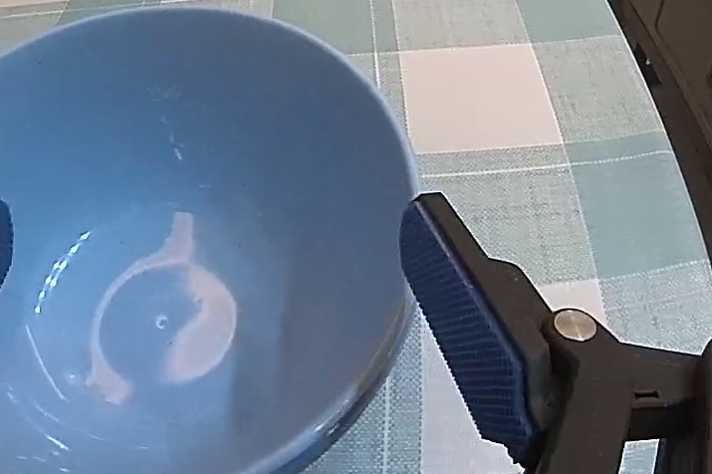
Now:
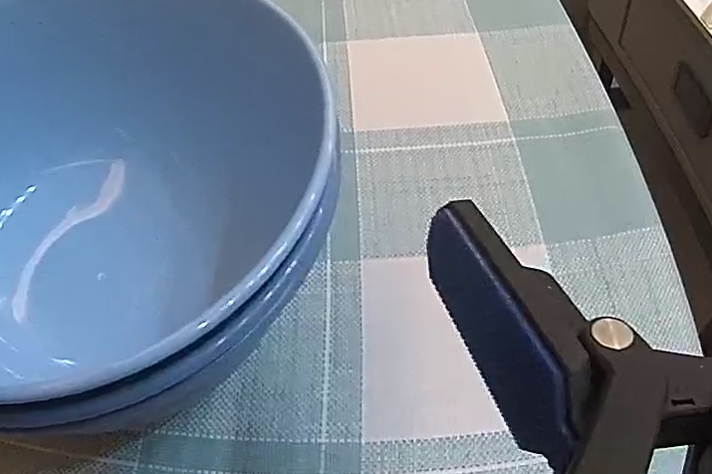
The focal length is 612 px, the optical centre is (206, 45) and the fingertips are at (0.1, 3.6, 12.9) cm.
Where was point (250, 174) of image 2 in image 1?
[318, 222]
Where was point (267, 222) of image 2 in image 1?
[341, 272]
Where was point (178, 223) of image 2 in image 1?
[244, 266]
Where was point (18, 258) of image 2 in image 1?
[84, 309]
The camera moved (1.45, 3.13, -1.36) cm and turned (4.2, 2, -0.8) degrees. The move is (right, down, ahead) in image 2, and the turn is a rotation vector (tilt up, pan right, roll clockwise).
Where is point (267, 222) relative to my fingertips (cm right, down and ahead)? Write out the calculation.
In image 1: (341, 272)
Lens distortion: too large to triangulate
Depth by eye ~ 18.3 cm
Right of the camera ~ 1.9 cm
Down from the camera ~ 5.5 cm
Offset = (right, down, depth) - fingertips = (1.9, 5.5, 18.3) - (0.1, 3.6, 12.9) = (1.8, 1.9, 5.4) cm
Between the fingers? no
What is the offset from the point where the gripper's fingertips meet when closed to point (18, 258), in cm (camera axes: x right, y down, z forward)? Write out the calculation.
In image 1: (84, 309)
Lens distortion: noticeable, but triangulation still works here
Without the rotation = (84, 309) rotated by (-4.2, -2, 0.8) degrees = (53, 364)
Disparity in y = 364 - 258 = 106 px
Pixels from centre = 364 - 45 = 319 px
Depth = (focal length * move down - pixels from centre * move ahead) / disparity = (612 * 3.13 - 319 * (-1.36)) / 106 = (1915.56 - (-433.84)) / 106 = 2349.4 / 106 = 22.2 cm
Right of the camera ~ -7.4 cm
Down from the camera ~ 8.4 cm
Offset = (right, down, depth) - fingertips = (-7.4, 8.4, 22.2) - (0.1, 3.6, 12.9) = (-7.5, 4.8, 9.3) cm
Between the fingers? no
